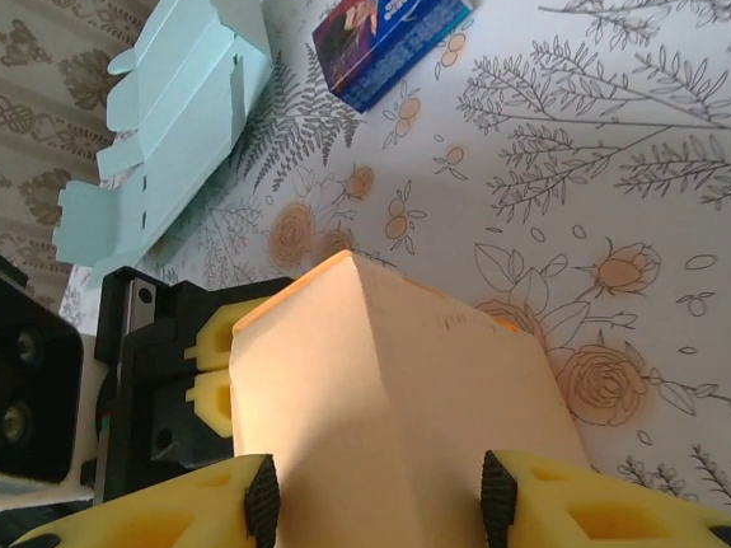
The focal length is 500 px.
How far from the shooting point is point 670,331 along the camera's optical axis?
15.1 centimetres

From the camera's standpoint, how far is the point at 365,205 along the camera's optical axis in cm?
25.5

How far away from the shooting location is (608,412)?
0.158m

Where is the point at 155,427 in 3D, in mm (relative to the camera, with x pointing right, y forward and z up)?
(-61, 145, -45)

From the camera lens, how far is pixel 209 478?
0.079 m

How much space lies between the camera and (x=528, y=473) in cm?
7.7

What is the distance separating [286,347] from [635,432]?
0.377ft

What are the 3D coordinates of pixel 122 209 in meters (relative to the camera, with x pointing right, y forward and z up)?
(-0.224, 0.461, 0.060)

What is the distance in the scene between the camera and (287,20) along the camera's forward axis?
345 mm

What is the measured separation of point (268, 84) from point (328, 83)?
111 millimetres

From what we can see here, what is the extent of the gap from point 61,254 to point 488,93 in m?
0.359

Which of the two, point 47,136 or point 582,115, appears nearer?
point 582,115

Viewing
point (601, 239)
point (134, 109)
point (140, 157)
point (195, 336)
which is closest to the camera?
point (195, 336)

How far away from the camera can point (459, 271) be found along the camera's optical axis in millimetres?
209

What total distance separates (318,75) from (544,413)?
9.60 inches

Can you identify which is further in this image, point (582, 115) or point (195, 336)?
point (582, 115)

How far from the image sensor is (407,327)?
4.16 inches

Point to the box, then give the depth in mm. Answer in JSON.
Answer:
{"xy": [384, 401], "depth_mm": 89}
